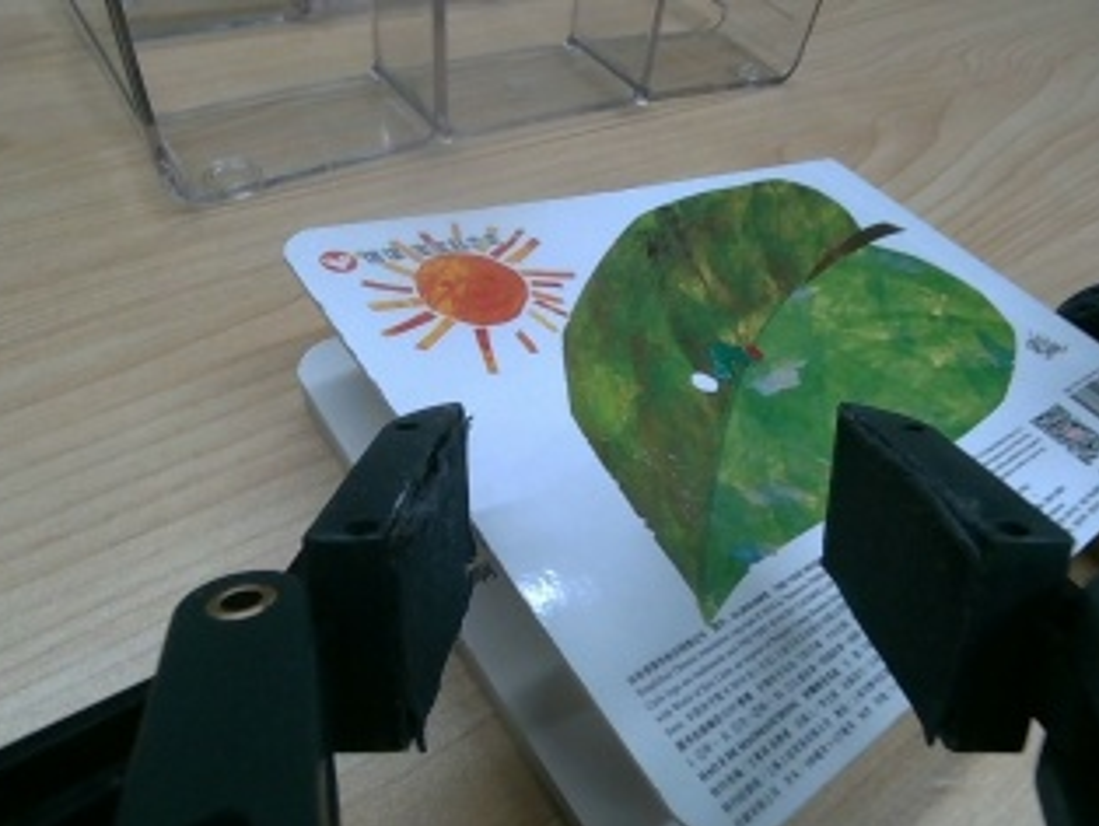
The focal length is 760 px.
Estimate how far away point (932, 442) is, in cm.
8.6
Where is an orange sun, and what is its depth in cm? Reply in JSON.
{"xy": [470, 285], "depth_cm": 16.1}
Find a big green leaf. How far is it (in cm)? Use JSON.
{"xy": [782, 358], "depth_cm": 16.5}
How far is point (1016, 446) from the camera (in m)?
0.163
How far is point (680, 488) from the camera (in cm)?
12.5
